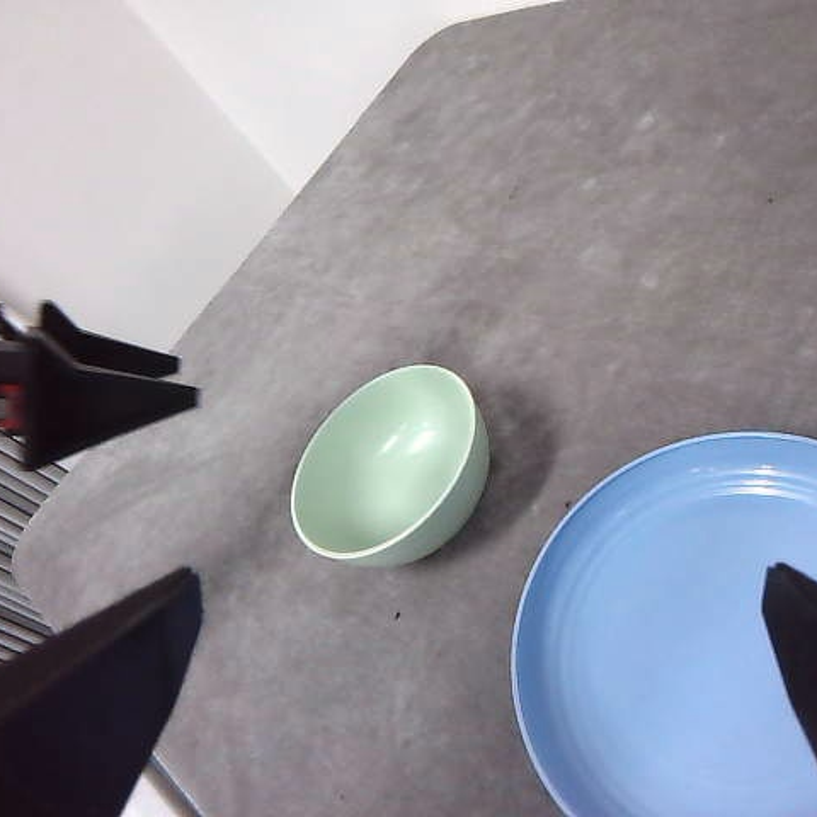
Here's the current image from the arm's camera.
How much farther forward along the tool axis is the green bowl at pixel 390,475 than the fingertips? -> 37.2 cm.
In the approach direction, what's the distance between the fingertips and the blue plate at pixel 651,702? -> 16.9 cm.
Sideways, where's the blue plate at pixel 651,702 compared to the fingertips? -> 7.5 cm right.
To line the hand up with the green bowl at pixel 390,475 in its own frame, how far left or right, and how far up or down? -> 6.3 cm left and 16.5 cm down.
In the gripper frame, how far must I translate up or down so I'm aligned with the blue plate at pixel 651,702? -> 17.7 cm down.
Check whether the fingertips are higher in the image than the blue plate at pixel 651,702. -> Yes.
